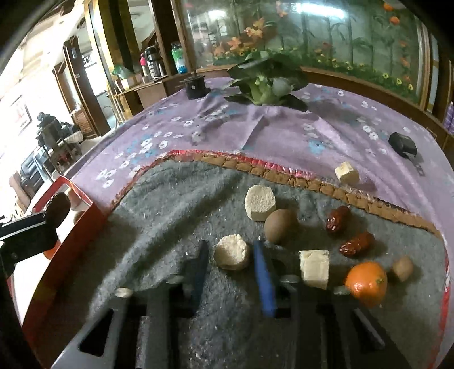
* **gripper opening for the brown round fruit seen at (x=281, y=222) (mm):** 27
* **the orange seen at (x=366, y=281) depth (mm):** 71
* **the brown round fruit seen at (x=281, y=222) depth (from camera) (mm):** 115
